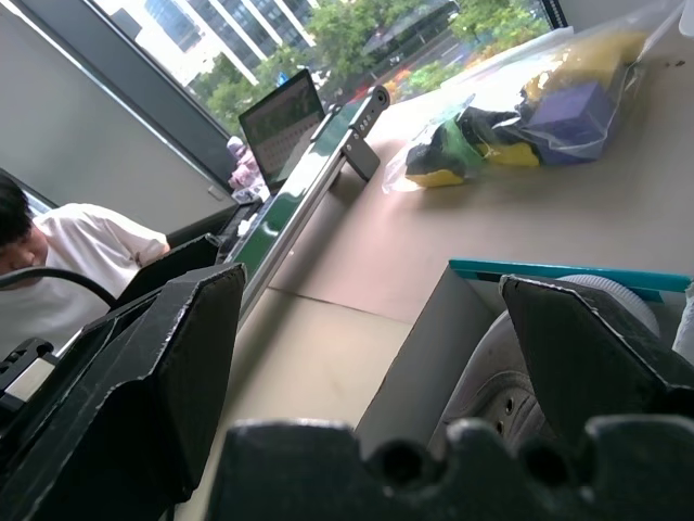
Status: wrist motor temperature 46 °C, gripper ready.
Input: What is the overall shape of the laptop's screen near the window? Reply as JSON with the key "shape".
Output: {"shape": "rectangular"}
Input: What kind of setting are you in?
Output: You are indoors at a table beside a large window that looks out on trees and buildings.
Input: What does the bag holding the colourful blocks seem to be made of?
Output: It seems to be made of clear plastic.
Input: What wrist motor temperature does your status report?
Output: 46 °C
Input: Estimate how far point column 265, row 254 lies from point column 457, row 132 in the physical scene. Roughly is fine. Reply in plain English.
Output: I get 249 mm.
